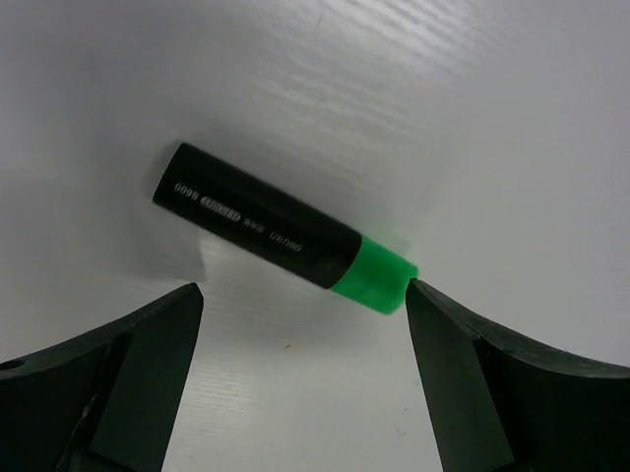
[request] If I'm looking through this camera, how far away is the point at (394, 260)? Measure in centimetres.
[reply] 15.9
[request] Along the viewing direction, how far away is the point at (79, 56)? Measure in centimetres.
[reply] 11.4
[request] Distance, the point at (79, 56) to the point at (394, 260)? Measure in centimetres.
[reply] 12.8
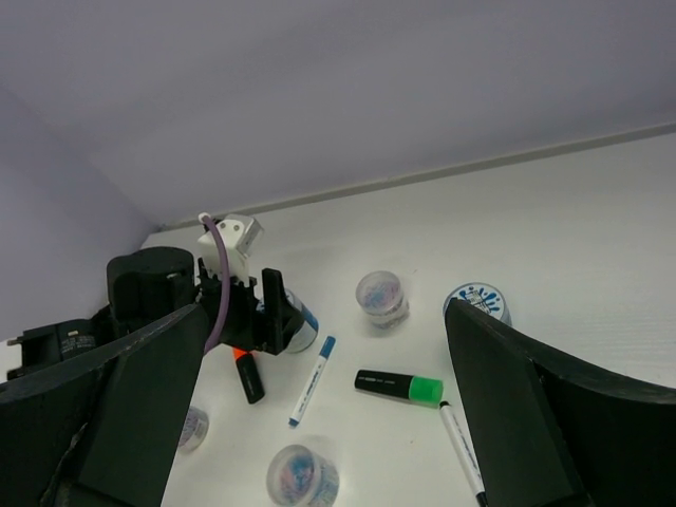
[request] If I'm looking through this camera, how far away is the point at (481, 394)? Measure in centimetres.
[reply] 11.3
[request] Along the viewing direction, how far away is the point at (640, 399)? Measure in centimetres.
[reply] 5.9
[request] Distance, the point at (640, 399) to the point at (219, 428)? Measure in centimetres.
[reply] 57.9
